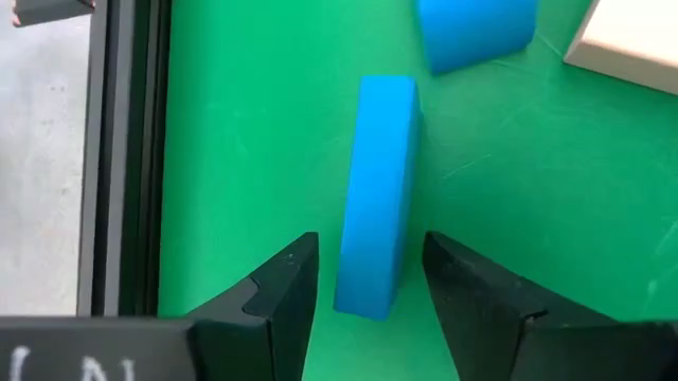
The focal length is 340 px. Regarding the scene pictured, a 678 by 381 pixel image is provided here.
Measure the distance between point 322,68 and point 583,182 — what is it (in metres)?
0.09

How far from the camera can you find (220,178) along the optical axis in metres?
0.13

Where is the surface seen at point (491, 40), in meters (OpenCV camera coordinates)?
(0.042, -0.043, 0.097)

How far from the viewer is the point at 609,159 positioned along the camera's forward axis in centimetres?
9.8

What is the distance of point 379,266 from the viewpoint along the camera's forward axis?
8.7 centimetres

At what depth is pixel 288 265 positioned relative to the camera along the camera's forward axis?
81 millimetres

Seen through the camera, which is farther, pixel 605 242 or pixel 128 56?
pixel 128 56

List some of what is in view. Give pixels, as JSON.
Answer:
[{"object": "blue bar", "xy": [377, 196]}]

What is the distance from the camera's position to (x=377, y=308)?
87 millimetres

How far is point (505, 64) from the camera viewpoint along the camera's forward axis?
10.5 cm

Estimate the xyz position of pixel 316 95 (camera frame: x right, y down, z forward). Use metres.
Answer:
(-0.009, -0.034, 0.121)

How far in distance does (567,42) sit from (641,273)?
0.07 meters

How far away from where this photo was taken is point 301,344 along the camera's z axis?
0.08 metres

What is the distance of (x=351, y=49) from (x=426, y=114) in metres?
0.04

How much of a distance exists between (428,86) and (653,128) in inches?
2.51

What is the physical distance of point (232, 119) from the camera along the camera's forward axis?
129 millimetres
